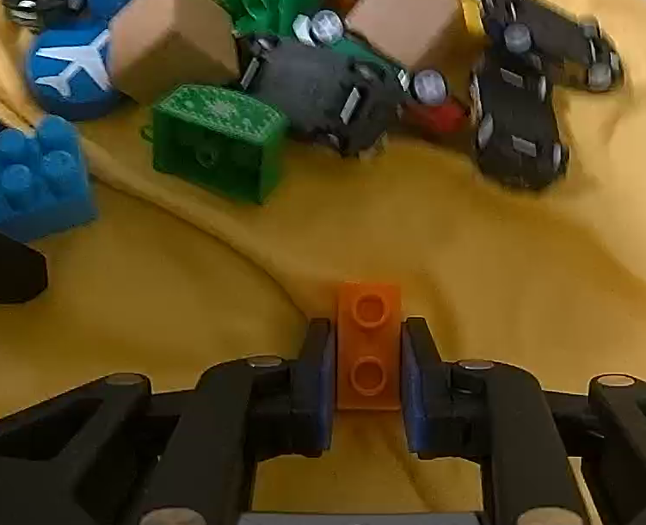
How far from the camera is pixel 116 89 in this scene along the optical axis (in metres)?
0.18

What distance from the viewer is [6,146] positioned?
14.9 cm

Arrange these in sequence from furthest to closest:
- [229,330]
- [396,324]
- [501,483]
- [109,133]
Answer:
[109,133]
[229,330]
[396,324]
[501,483]

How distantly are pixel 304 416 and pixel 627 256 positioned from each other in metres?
0.13

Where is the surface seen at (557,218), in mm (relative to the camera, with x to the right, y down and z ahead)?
(72, -13, 187)

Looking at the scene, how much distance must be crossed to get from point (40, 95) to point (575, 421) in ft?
0.56

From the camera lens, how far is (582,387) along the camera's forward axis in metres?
0.16

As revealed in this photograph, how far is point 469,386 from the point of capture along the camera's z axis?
0.10m

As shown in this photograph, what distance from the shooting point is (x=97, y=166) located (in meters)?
0.17

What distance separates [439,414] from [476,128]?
0.12 meters

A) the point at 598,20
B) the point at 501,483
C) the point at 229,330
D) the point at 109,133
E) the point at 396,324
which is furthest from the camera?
the point at 598,20

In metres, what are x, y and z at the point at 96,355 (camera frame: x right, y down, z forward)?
(-0.056, 0.024, 0.151)

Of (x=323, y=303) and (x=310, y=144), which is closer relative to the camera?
(x=323, y=303)

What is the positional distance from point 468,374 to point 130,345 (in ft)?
0.29

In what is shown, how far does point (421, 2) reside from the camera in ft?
0.62

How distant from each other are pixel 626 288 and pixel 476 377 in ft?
0.34

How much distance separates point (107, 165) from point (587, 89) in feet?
0.56

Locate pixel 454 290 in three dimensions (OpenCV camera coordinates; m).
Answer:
(0.036, 0.008, 0.173)

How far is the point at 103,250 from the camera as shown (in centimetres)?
16.5

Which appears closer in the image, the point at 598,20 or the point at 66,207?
the point at 66,207

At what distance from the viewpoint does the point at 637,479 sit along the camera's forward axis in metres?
0.07

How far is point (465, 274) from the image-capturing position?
17.5 centimetres

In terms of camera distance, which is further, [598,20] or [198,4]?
[598,20]
